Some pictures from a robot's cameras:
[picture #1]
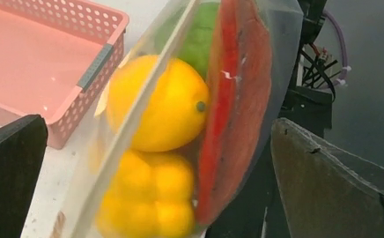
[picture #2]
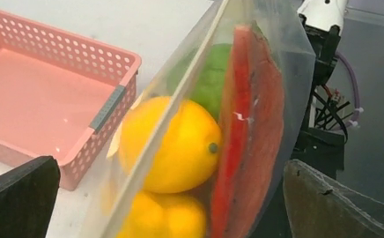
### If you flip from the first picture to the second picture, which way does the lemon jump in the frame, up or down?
down

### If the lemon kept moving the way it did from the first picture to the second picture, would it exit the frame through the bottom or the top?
the bottom

